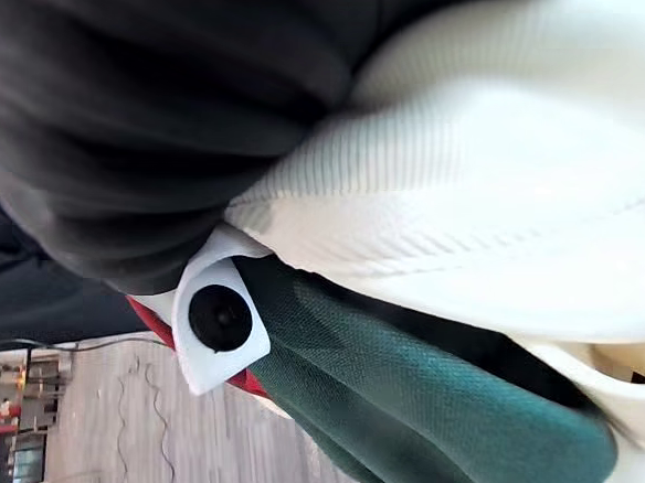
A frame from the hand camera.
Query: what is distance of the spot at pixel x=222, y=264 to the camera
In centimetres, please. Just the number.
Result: 7.3
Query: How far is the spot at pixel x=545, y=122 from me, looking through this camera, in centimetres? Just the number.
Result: 5.5
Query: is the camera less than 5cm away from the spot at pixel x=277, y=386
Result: No
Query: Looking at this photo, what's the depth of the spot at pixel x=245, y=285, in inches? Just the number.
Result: 3.1
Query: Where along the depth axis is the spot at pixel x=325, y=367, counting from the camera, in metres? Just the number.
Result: 0.081
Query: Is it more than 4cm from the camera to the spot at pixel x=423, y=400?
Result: Yes
